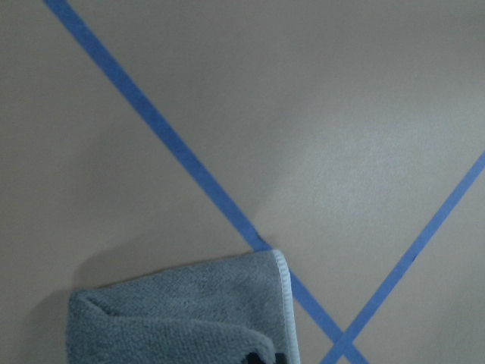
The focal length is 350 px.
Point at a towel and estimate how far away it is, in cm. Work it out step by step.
Position in the image: (221, 311)
Edge pixels: (69, 307), (292, 307)
Size in the image = 292 - 69 = 223 px
True size ~ 12.7 cm
Depth = focal length * true size / size in the image = 350 * 12.7 / 223 = 19.9 cm
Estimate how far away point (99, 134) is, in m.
0.199
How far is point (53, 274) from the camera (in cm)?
18.8
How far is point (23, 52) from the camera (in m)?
0.189
